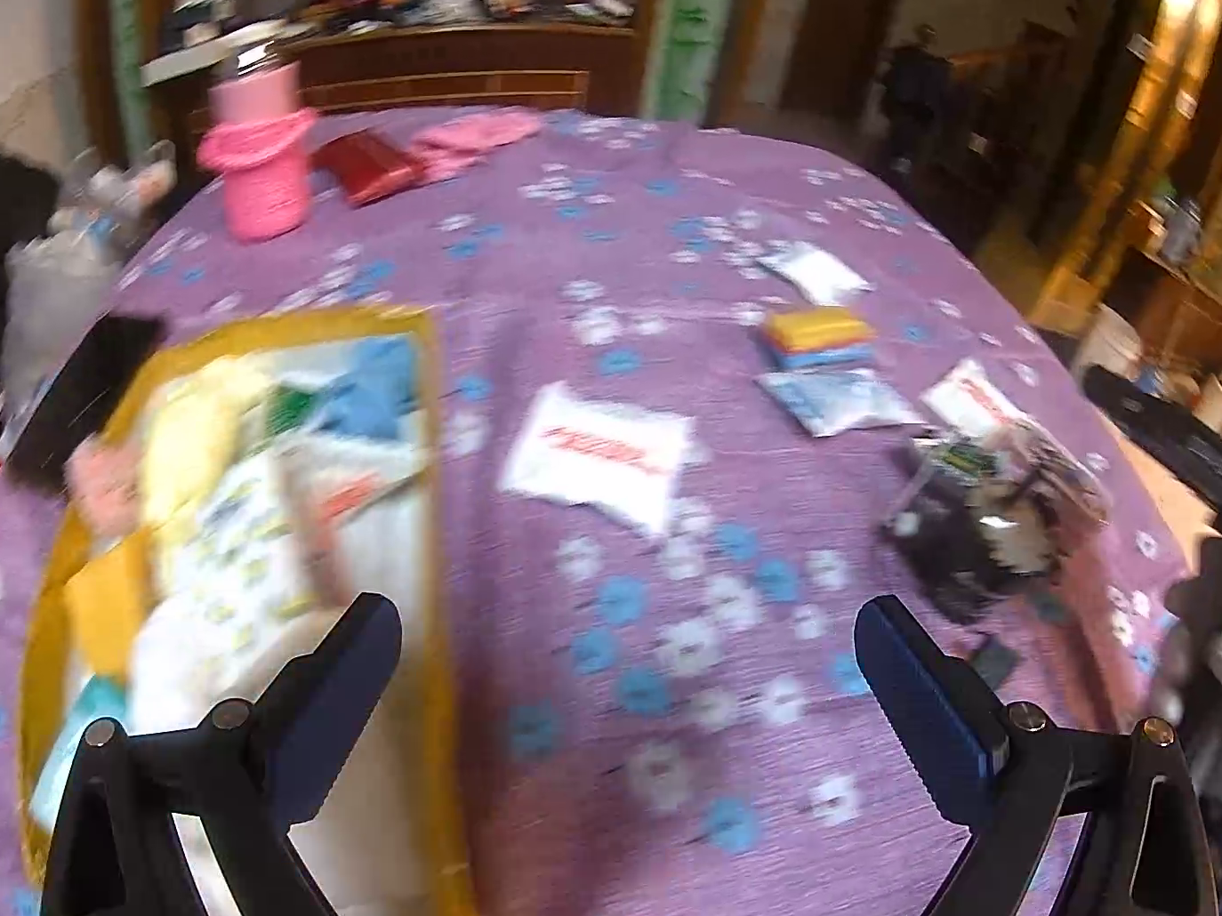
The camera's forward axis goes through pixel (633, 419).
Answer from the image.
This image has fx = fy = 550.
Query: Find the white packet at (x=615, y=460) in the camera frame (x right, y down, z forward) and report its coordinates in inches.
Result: [-0.2, 0.4, 10.2]
